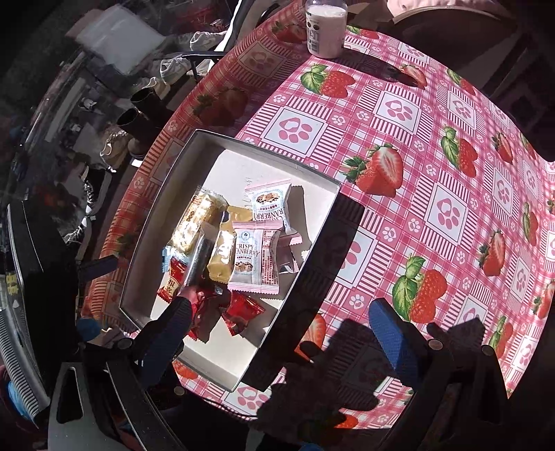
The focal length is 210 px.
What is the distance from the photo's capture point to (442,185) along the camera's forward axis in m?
0.243

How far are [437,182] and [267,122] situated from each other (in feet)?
0.876

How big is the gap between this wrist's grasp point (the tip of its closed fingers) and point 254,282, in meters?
0.107

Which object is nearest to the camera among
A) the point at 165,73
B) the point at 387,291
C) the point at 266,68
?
the point at 387,291

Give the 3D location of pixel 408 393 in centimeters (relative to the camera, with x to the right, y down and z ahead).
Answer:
(19.7, 24.1, 21.6)

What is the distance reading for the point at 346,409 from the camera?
8.94 inches

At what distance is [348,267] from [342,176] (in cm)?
11.6

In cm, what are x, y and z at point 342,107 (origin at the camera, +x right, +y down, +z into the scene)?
(9.6, -19.7, 27.2)

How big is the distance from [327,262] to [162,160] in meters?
0.271

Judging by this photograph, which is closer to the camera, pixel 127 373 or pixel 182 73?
pixel 127 373

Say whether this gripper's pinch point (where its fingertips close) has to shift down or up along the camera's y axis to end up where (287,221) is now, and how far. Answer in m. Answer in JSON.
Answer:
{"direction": "up", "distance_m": 0.053}

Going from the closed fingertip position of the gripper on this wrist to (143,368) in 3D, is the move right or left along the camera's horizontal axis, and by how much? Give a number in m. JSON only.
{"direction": "left", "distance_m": 0.053}

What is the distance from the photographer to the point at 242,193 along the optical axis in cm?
27.2

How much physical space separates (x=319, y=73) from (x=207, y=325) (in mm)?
433

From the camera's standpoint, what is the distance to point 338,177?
0.261m

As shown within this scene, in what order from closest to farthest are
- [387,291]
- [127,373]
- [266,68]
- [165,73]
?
[127,373] → [387,291] → [266,68] → [165,73]

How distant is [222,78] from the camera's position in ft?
0.885

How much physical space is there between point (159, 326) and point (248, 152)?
0.774 feet

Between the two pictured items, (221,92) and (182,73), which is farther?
(182,73)

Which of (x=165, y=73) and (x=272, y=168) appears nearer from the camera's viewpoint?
(x=272, y=168)

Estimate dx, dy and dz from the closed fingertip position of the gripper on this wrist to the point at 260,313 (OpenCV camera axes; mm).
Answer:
(-23, 51, 102)

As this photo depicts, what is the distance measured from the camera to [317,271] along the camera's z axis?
0.254m

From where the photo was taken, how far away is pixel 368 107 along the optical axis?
0.882 ft

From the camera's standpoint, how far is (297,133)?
276mm

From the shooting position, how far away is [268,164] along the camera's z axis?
271 mm

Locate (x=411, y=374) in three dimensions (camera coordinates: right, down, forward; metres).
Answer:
(0.053, 0.055, 0.060)

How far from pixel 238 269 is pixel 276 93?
27.2 centimetres
